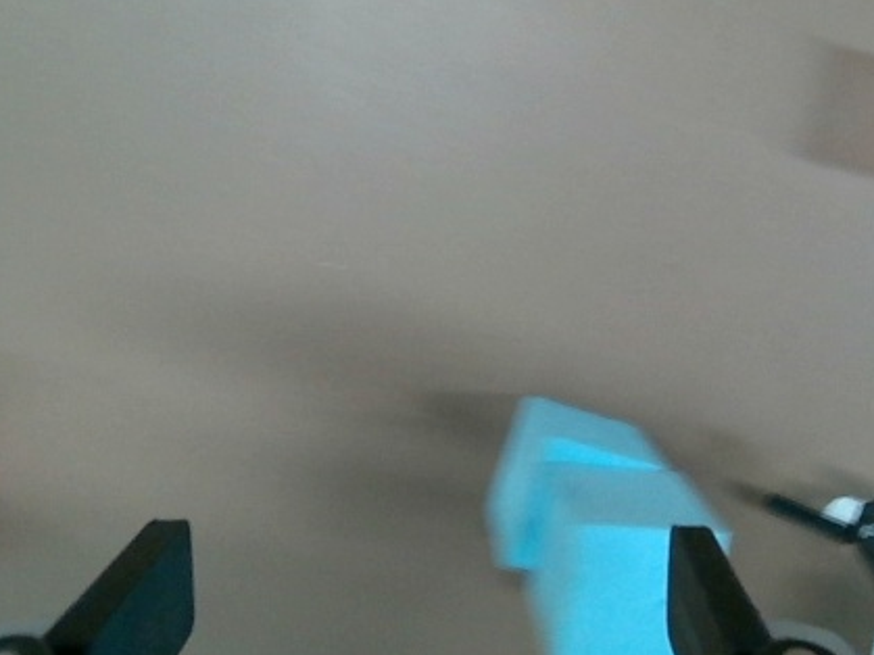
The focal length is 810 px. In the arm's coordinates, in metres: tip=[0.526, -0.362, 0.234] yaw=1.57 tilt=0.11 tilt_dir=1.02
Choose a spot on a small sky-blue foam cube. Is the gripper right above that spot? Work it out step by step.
Small sky-blue foam cube: pixel (599, 580)
Where the gripper would land: (417, 293)
Offset right in the picture: about 0.062 m
Offset up in the picture: about -0.085 m
Picture right, in the arm's axes = (cos(yaw), sin(yaw)) = (cos(1.57), sin(1.57)) = (0.001, 1.000)
Picture up, in the arm's axes = (-sin(yaw), cos(yaw)) = (-1.000, 0.001)
Move = offset right * picture right + offset up * picture up = 0.062 * (0.001, 1.000) + (-0.085) * (-1.000, 0.001) = (0.085, 0.062) m
New position = tip + move = (0.526, -0.362) + (0.085, 0.062) = (0.611, -0.300) m
Length of the move = sqrt(0.085^2 + 0.062^2) = 0.105 m
Lined up (within 0.02 m)? 0.105 >= 0.02, so no
